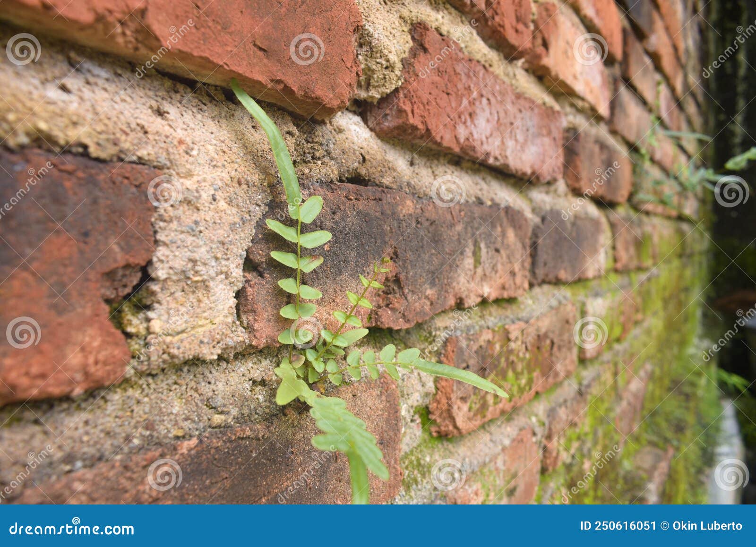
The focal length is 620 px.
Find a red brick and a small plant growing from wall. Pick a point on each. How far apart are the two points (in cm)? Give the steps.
Red brick: at (244, 462), depth ≈ 22.8 cm
Small plant growing from wall: at (328, 343), depth ≈ 25.0 cm
Offset across the image ≈ 5.1 cm
Depth offset = 25.0 − 22.8 = 2.2 cm
Total distance = √(offset across the image² + depth offset²) = √(5.1² + 2.2²) = 5.6 cm
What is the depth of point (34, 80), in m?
0.180
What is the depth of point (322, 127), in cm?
26.1
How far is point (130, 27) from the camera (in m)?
0.190
